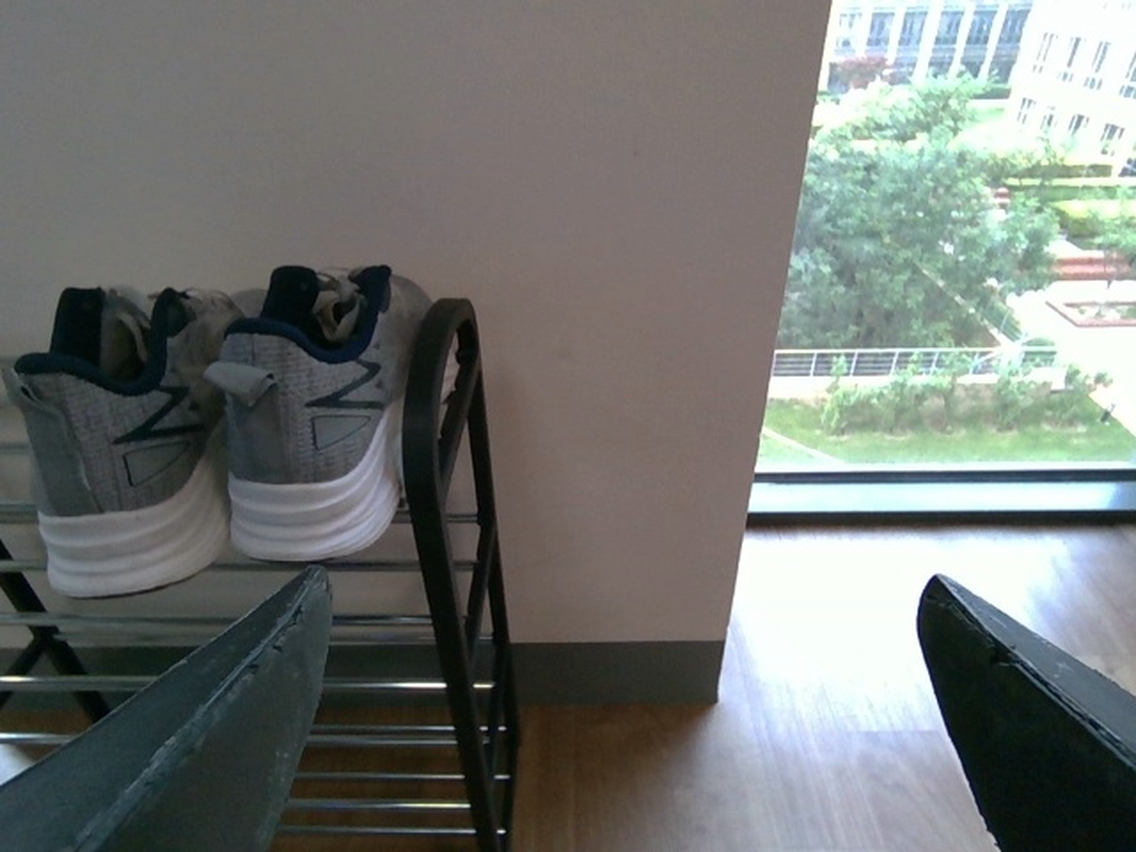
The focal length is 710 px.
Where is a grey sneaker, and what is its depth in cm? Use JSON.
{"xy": [119, 409], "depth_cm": 31.6}
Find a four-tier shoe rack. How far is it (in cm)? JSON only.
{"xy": [384, 781], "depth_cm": 78.5}
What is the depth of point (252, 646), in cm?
7.9
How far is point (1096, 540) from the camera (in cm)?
108.8
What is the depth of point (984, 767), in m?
0.085
